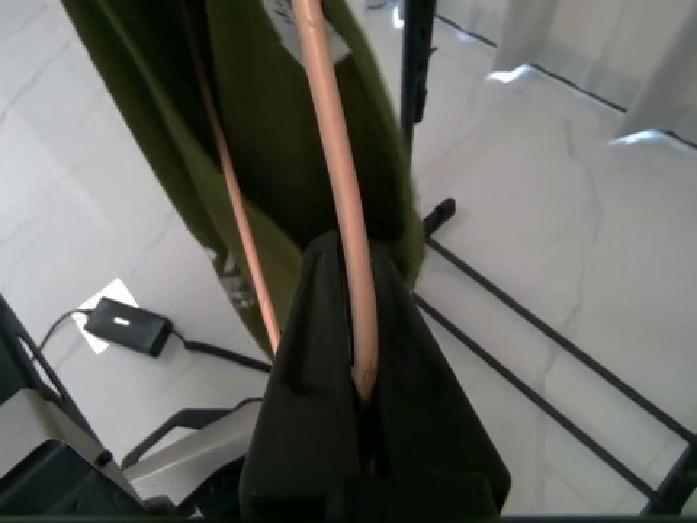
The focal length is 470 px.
the surface at x=465, y=247 depth	4 ft
depth to the surface at x=558, y=106	5 ft
the surface at x=9, y=199 depth estimate	5 ft
the surface at x=654, y=355 distance to camera	4 ft
